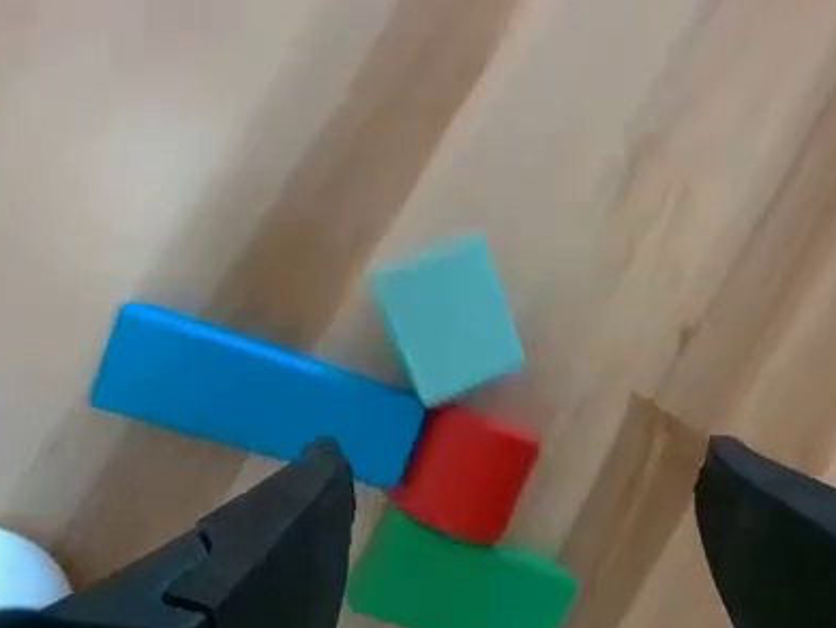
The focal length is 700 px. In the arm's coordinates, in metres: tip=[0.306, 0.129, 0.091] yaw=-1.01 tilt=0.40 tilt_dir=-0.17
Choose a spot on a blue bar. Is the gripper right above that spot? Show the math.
Blue bar: pixel (258, 393)
Going straight down, the gripper lands at: (425, 413)
Offset right in the image ≈ -0.041 m
Offset up in the image ≈ 0.007 m
Image right, in the arm's axes = (cos(yaw), sin(yaw)) = (cos(-1.01), sin(-1.01)) = (0.532, -0.847)
Image up, in the arm's axes = (-sin(yaw), cos(yaw)) = (0.847, 0.532)
Move = offset right × image right + offset up × image up = -0.041 × (0.532, -0.847) + 0.007 × (0.847, 0.532) = (-0.016, 0.038) m
Goal = tip + move = (0.306, 0.129) + (-0.016, 0.038) = (0.290, 0.167) m
Distance to move = √((-0.016)² + 0.038²) = 0.041 m
Lined up (within 0.02 m)? 0.041 ≥ 0.02, so no
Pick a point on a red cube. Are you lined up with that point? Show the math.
Red cube: pixel (468, 472)
Going straight down, the gripper lands at: (425, 413)
Offset right in the image ≈ 0.012 m
Offset up in the image ≈ -0.017 m
Image right, in the arm's axes = (cos(yaw), sin(yaw)) = (cos(-1.01), sin(-1.01)) = (0.532, -0.847)
Image up, in the arm's axes = (-sin(yaw), cos(yaw)) = (0.847, 0.532)
Move = offset right × image right + offset up × image up = 0.012 × (0.532, -0.847) + (-0.017) × (0.847, 0.532) = (-0.008, -0.019) m
Goal = tip + move = (0.306, 0.129) + (-0.008, -0.019) = (0.298, 0.110) m
Distance to move = √((-0.008)² + (-0.019)²) = 0.021 m
Lined up (within 0.02 m)? 0.021 ≥ 0.02, so no
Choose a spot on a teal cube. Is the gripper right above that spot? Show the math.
Teal cube: pixel (451, 320)
Going straight down, the gripper lands at: (425, 413)
Offset right in the image ≈ 0.006 m
Offset up in the image ≈ 0.023 m
Image right, in the arm's axes = (cos(yaw), sin(yaw)) = (cos(-1.01), sin(-1.01)) = (0.532, -0.847)
Image up, in the arm's axes = (-sin(yaw), cos(yaw)) = (0.847, 0.532)
Move = offset right × image right + offset up × image up = 0.006 × (0.532, -0.847) + 0.023 × (0.847, 0.532) = (0.023, 0.007) m
Goal = tip + move = (0.306, 0.129) + (0.023, 0.007) = (0.329, 0.136) m
Distance to move = √(0.023² + 0.007²) = 0.024 m
Lined up (within 0.02 m)? 0.024 ≥ 0.02, so no
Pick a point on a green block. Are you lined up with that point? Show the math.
Green block: pixel (461, 586)
Going straight down, the gripper lands at: (425, 413)
Offset right in the image ≈ 0.011 m
Offset up in the image ≈ -0.050 m
Image right, in the arm's axes = (cos(yaw), sin(yaw)) = (cos(-1.01), sin(-1.01)) = (0.532, -0.847)
Image up, in the arm's axes = (-sin(yaw), cos(yaw)) = (0.847, 0.532)
Move = offset right × image right + offset up × image up = 0.011 × (0.532, -0.847) + (-0.050) × (0.847, 0.532) = (-0.036, -0.036) m
Goal = tip + move = (0.306, 0.129) + (-0.036, -0.036) = (0.270, 0.093) m
Distance to move = √((-0.036)² + (-0.036)²) = 0.051 m
Lined up (within 0.02 m)? 0.051 ≥ 0.02, so no
